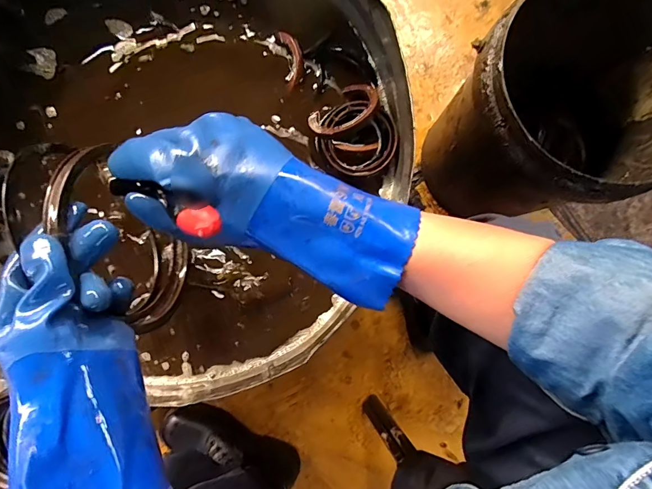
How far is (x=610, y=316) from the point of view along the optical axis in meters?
0.233

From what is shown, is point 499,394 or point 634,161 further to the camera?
point 634,161

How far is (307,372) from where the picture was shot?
2.388ft

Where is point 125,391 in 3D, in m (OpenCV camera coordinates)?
(-0.139, 0.102, 0.265)

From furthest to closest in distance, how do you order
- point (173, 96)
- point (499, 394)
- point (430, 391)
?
point (430, 391) > point (173, 96) > point (499, 394)

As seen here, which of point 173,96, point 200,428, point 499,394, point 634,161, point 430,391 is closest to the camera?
point 499,394

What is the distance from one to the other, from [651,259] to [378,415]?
0.536 meters

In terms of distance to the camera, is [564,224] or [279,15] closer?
[279,15]

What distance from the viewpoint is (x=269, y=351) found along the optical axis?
17.44 inches

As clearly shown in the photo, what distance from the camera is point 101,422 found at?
0.251 meters

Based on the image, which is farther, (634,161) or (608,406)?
(634,161)

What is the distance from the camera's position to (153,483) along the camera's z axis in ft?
0.844

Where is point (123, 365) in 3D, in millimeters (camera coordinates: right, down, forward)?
(-144, 86, 272)

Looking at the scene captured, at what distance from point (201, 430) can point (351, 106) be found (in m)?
0.570

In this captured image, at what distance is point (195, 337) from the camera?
0.439 metres

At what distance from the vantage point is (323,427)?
72.1 cm

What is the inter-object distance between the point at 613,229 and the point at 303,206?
0.714 m

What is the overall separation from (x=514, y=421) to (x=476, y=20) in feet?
2.570

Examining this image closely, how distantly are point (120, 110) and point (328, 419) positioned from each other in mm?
608

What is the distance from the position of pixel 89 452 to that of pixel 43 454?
0.97 inches

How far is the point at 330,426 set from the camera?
0.722 m

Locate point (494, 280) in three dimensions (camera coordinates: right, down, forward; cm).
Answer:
(11.2, 2.4, 26.5)

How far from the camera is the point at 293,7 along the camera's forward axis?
49.9cm
